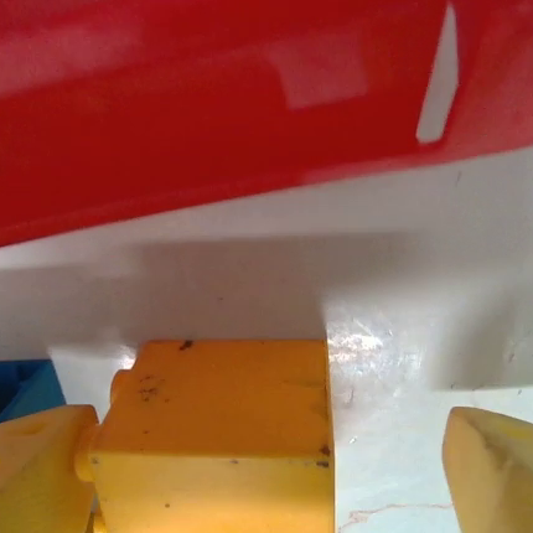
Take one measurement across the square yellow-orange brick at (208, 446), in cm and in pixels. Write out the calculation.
True size ~ 3.7 cm
Endpoints: (92, 446), (332, 446)
Apparent size = 332 - 92 = 240 px
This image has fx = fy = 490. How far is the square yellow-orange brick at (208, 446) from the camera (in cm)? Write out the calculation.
Distance from the camera = focal length * true size / apparent size = 490 * 3.7 / 240 = 7.6 cm
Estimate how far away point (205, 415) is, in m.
0.081
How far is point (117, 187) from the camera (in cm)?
9.0
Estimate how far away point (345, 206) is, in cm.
8.8
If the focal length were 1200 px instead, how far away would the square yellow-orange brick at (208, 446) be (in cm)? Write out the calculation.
Distance from the camera = focal length * true size / apparent size = 1200 * 3.7 / 240 = 18.5 cm
